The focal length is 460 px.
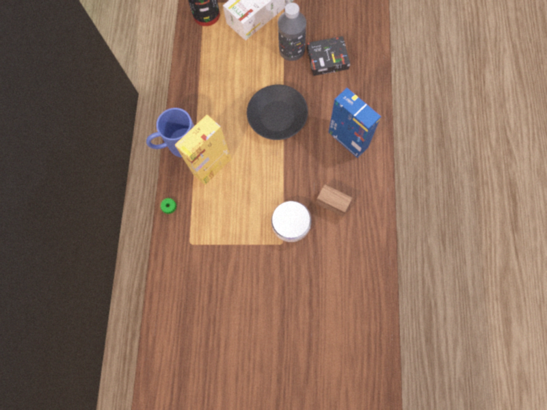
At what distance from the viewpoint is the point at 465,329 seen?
1.56 metres

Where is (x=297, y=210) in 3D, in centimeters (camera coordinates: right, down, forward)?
(5.1, 1.1, 96.8)

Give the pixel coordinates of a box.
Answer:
(328, 56)

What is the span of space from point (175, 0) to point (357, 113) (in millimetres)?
1425

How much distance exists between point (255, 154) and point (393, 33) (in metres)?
1.17

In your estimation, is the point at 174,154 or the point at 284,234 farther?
the point at 174,154

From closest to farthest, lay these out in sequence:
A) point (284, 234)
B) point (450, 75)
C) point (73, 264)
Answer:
point (284, 234) < point (73, 264) < point (450, 75)

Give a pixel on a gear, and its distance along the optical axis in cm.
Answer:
(165, 205), 100.7 cm

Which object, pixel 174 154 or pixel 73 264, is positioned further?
pixel 73 264

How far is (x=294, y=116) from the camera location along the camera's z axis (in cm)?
106.1

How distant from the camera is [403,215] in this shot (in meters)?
1.68

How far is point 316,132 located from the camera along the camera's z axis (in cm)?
105.2

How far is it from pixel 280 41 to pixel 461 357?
1.19 meters

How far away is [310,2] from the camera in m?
1.15

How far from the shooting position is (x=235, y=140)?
1055 millimetres

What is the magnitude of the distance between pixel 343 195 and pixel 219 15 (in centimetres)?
56.7

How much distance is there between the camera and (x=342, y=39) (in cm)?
108.4

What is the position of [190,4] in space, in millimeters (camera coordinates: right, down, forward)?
(-197, -476, 1083)

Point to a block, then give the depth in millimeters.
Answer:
(334, 200), 965 millimeters

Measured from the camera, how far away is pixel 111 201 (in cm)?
161.3
